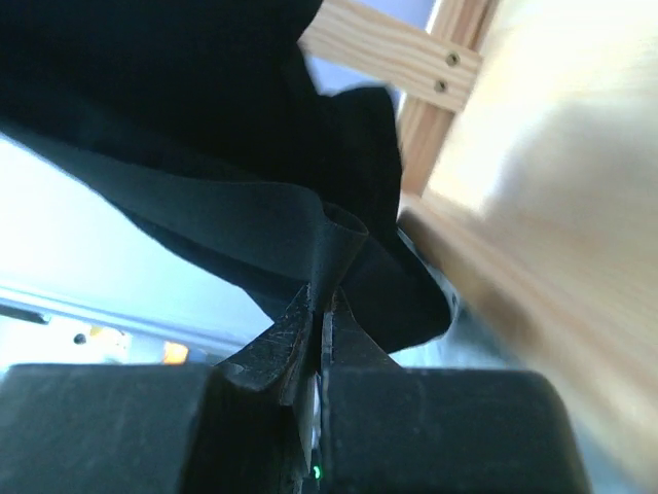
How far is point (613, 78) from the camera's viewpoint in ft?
0.595

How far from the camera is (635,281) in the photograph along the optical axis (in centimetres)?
14.3

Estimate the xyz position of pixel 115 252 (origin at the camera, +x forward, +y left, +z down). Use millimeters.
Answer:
(635, 351, 12)

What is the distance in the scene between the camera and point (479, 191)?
27.4 cm

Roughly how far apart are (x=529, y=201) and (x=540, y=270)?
0.140 ft

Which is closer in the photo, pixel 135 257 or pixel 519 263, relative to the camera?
pixel 519 263

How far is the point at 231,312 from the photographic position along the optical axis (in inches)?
28.23

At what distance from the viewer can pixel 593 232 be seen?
168mm

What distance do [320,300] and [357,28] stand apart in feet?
0.883

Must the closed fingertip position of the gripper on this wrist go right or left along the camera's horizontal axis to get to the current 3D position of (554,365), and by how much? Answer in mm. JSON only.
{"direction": "right", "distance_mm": 92}

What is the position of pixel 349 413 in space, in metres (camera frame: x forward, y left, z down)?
(0.031, -0.001, 0.013)

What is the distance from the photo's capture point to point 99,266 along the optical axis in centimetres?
65.3

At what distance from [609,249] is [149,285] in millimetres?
674

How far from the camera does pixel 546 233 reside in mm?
196

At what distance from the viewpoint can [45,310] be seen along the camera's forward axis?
67.8 cm

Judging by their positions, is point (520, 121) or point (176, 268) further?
point (176, 268)

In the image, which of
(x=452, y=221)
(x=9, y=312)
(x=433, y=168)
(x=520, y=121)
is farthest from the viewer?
(x=9, y=312)

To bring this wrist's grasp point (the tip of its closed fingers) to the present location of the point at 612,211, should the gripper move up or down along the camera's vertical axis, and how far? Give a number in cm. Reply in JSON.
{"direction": "up", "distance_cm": 3.2}

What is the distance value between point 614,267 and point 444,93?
230 millimetres

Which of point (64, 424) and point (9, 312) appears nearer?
point (64, 424)

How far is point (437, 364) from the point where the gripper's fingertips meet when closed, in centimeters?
15.3

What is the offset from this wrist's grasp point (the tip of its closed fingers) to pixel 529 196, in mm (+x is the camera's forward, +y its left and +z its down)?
(69, -110, -45)

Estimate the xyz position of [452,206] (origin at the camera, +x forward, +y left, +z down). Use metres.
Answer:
(0.309, -0.089, -0.029)

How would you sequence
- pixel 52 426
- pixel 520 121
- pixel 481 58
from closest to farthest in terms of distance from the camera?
pixel 52 426 < pixel 520 121 < pixel 481 58

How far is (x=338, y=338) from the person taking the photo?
0.307ft

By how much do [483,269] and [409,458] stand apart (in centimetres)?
19.7

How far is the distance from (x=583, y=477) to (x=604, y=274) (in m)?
0.155
